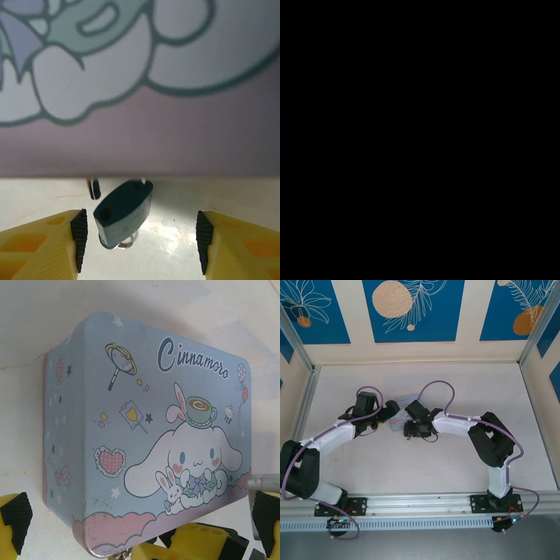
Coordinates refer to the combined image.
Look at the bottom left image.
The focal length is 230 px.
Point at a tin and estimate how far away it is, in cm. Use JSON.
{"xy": [142, 425], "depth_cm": 13.2}
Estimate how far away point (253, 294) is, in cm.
39.3
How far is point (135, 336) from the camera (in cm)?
13.1
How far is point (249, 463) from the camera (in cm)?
20.7
